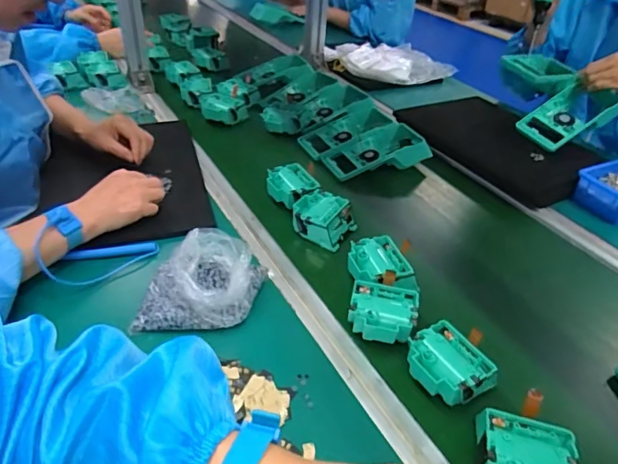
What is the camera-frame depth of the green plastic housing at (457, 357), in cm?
48.7
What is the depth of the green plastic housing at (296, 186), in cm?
73.8
